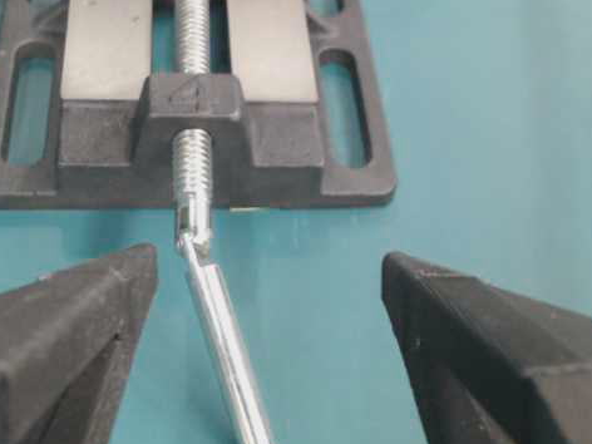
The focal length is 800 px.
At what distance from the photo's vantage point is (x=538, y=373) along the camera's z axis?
3.86 inches

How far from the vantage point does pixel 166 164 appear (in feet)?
0.955

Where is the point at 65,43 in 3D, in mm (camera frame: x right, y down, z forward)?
(-93, -72, 318)

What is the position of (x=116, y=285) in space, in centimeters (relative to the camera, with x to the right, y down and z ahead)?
(-2.9, 1.0, 12.8)

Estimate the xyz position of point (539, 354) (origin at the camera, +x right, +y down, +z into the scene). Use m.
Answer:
(0.030, 0.017, 0.101)

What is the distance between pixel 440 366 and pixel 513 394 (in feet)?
0.114

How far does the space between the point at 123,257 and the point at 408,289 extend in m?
0.052

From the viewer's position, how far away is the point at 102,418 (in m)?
0.130

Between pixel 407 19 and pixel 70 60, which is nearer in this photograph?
pixel 70 60

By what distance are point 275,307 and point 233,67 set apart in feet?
0.329

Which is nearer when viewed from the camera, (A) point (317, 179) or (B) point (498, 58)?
(A) point (317, 179)

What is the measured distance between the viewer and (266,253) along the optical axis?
309 mm

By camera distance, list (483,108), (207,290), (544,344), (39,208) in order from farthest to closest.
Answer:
(483,108)
(39,208)
(207,290)
(544,344)

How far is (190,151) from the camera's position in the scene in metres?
0.274

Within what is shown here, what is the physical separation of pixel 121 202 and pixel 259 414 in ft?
0.359

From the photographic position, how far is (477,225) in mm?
330

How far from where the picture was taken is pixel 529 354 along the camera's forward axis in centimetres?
10.2

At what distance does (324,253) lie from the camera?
31.3 cm

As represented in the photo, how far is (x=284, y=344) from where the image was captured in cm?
28.8

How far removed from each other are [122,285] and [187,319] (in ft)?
0.525

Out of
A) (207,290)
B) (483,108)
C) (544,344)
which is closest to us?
(544,344)

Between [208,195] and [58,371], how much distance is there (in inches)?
6.65

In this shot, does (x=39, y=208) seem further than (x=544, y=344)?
Yes
